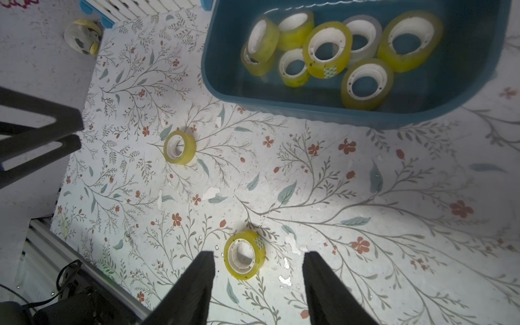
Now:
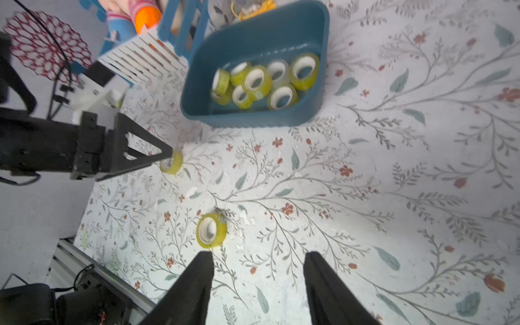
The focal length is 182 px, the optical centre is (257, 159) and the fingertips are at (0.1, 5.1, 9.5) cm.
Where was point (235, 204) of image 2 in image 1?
[277, 222]
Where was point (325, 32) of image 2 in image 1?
out of view
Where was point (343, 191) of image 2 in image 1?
[454, 237]
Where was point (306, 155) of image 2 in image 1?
[394, 174]
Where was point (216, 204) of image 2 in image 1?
[249, 218]
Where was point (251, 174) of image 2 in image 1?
[303, 185]
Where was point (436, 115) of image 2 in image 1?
out of view
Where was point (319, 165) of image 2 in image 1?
[417, 192]
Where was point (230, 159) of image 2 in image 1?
[269, 158]
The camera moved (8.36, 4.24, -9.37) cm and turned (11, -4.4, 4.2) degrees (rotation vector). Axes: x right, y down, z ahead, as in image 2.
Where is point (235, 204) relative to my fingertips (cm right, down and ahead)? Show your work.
In image 1: (277, 222)
Lens distortion: small
Corrected for the turn = (277, 222) rotated by (-11, 4.4, -4.2) degrees = (300, 263)
Shift in x = 300 - 235 = 65 px
Pixels from centre = 300 - 257 = 43 px
Depth = (focal length * move right - pixels from centre * move ahead) / shift = (182 * 8.36 - 43 * (-9.37)) / 65 = (1521.52 - (-402.91)) / 65 = 1924.43 / 65 = 29.6 cm
Right of the camera: about -3.6 cm
Down from the camera: about 6.7 cm
From the fingertips = (right, down, depth) - fingertips = (-3.6, 6.7, 29.6) - (0.1, 5.1, 9.5) = (-3.7, 1.6, 20.1) cm
Between the fingers? no
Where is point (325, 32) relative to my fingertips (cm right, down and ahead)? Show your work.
In image 1: out of view, so can't triangulate
Depth by eye: about 21.9 cm
Right of the camera: about 8.2 cm
Down from the camera: about -14.2 cm
From the fingertips = (right, down, depth) - fingertips = (8.2, -14.2, 21.9) - (0.1, 5.1, 9.5) = (8.1, -19.3, 12.4) cm
Between the fingers? no
